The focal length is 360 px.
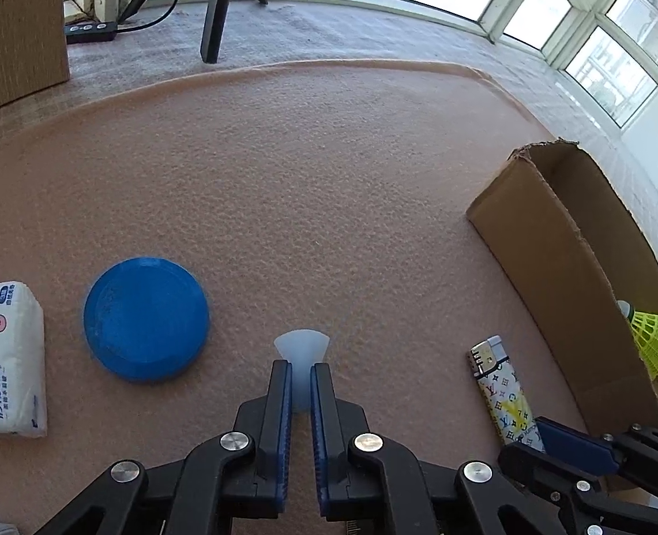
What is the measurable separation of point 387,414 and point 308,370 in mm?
50

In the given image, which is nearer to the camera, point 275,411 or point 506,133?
point 275,411

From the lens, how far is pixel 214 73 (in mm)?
220

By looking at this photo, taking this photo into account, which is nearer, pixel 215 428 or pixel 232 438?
pixel 232 438

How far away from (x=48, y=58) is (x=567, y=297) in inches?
14.86

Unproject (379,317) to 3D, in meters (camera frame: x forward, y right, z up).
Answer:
(0.167, 0.024, -0.024)

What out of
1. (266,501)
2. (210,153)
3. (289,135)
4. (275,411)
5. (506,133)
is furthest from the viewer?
(506,133)

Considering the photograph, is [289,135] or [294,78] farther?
[294,78]

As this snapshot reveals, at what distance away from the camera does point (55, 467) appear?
85 mm

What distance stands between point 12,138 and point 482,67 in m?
0.657

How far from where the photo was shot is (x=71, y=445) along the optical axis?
0.092 meters

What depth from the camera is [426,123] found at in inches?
11.33

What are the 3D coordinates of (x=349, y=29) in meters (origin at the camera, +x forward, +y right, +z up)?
(0.375, 0.032, 0.299)

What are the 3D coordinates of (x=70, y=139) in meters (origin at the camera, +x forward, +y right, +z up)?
(0.156, -0.148, 0.077)

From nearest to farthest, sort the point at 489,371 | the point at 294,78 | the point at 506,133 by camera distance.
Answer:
the point at 489,371 → the point at 294,78 → the point at 506,133

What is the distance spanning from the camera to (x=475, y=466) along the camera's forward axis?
0.224 feet

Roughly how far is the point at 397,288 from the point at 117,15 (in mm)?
358

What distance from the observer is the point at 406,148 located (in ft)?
0.826

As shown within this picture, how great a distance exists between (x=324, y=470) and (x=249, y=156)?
16.9 centimetres

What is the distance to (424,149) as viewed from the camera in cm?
26.1

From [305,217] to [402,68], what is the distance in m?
0.266

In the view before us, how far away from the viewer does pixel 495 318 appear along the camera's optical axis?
0.196 metres

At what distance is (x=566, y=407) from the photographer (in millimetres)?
184
